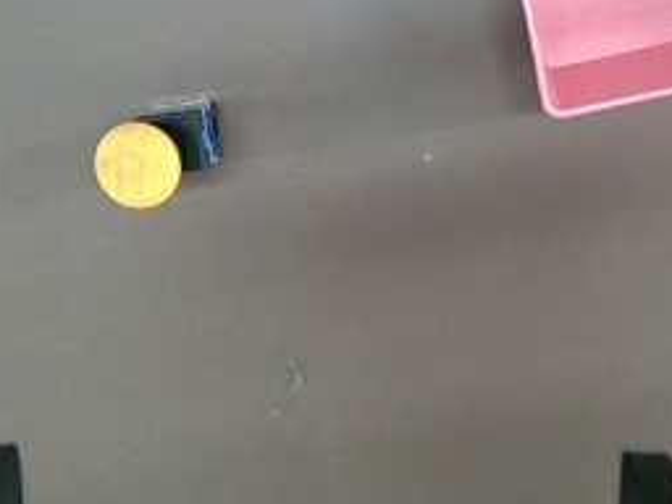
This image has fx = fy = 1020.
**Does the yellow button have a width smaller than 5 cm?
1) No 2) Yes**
2)

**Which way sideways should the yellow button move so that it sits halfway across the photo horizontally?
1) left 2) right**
2)

